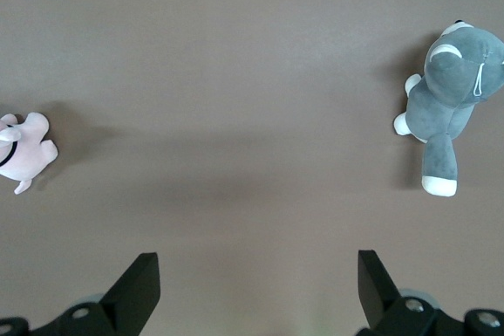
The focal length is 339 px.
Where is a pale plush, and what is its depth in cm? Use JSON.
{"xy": [22, 152], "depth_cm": 56.9}
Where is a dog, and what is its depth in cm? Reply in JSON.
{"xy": [454, 87], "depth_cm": 48.3}
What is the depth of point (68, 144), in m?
0.635
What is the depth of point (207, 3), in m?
0.596
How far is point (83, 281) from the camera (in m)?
0.678
